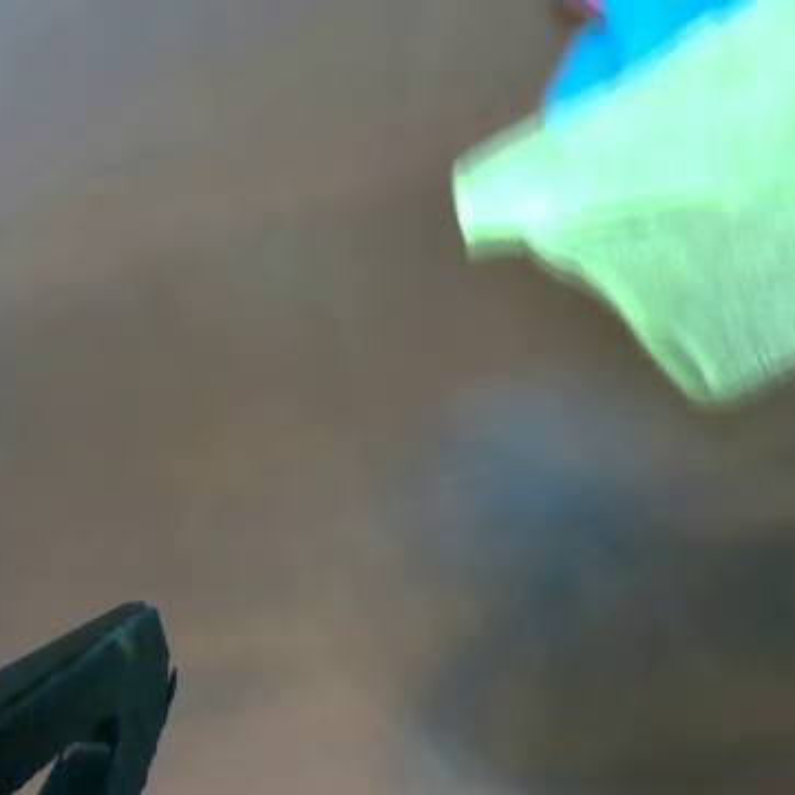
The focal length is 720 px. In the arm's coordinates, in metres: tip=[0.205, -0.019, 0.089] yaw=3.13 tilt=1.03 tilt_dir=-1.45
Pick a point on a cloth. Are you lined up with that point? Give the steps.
Cloth: at (747, 199)
Going straight down, the gripper lands at: (588, 755)
Gap right in the picture ≈ 0.065 m
Gap up in the picture ≈ 0.162 m
Picture right, in the arm's axes = (cos(yaw), sin(yaw)) = (cos(3.13), sin(3.13)) = (-1.000, 0.012)
Picture up, in the arm's axes = (-sin(yaw), cos(yaw)) = (-0.012, -1.000)
Move = gap right × picture right + gap up × picture up = 0.065 × (-1.000, 0.012) + 0.162 × (-0.012, -1.000) = (-0.067, -0.161) m
New position = tip + move = (0.205, -0.019) + (-0.067, -0.161) = (0.138, -0.180) m
Distance to move = √((-0.067)² + (-0.161)²) = 0.174 m
Lined up (within 0.02 m)? 0.174 ≥ 0.02, so no
